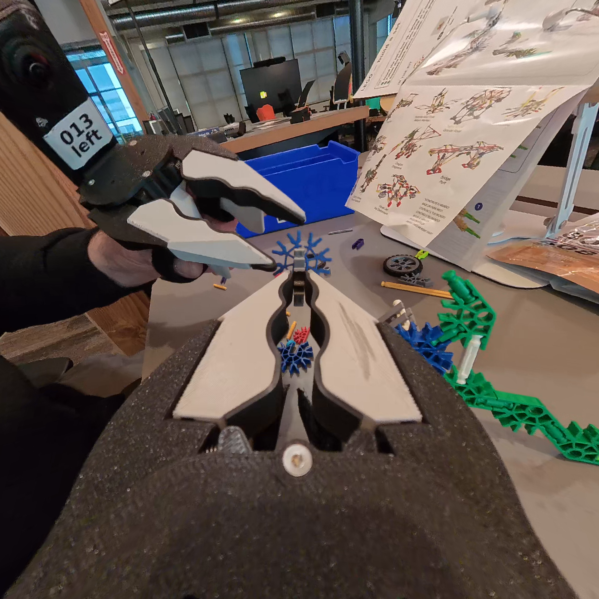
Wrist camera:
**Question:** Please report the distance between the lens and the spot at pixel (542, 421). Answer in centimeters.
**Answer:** 13.7 cm or so.

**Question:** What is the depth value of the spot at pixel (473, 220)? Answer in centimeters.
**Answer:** I'd say 23.8 cm.

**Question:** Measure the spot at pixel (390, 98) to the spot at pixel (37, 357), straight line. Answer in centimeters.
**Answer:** Somewhere around 223.1 cm.

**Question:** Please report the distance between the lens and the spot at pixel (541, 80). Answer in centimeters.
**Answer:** I'd say 18.6 cm.

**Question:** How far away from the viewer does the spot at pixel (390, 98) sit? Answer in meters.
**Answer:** Somewhere near 0.343 m.

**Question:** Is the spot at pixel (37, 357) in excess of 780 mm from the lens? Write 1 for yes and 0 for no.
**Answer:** 1

